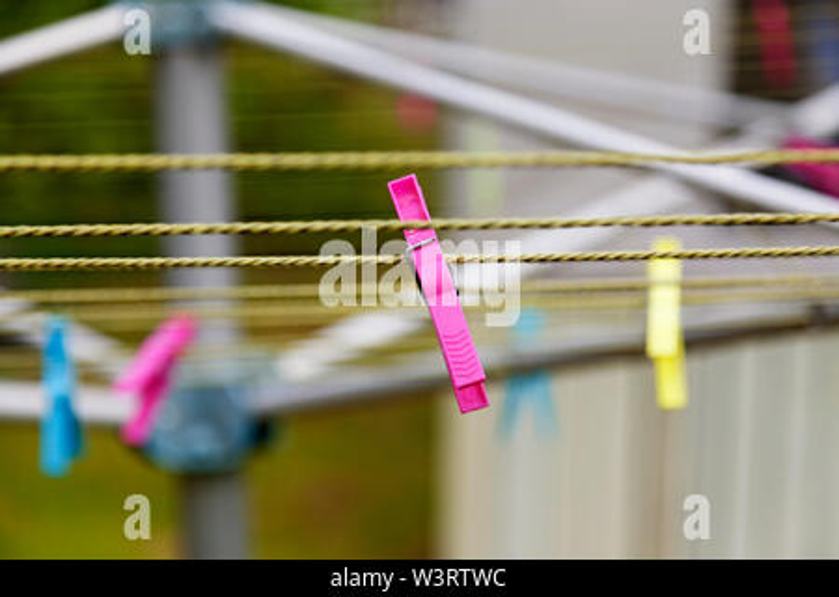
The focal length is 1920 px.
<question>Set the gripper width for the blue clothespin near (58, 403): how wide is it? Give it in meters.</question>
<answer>~0.011 meters.</answer>
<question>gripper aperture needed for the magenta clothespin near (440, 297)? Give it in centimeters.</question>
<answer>~1.1 centimeters.</answer>
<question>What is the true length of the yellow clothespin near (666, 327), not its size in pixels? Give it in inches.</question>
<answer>~2.6 inches.</answer>
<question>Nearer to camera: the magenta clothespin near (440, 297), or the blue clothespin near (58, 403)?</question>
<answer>The magenta clothespin.</answer>
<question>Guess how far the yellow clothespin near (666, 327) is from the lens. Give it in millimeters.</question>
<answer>~758 millimeters.</answer>
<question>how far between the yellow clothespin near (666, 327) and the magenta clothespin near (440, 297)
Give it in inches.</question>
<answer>~4.6 inches.</answer>
